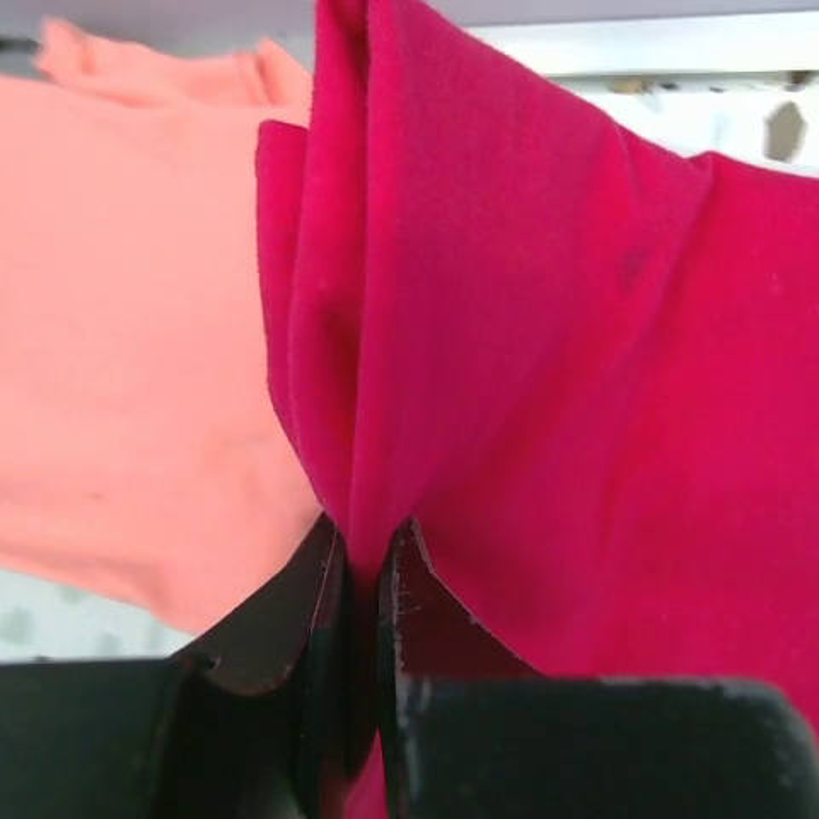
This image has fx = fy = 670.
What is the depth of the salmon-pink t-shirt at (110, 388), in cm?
27.6
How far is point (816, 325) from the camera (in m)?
0.206
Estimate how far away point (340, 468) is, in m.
0.118
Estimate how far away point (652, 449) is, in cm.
20.7
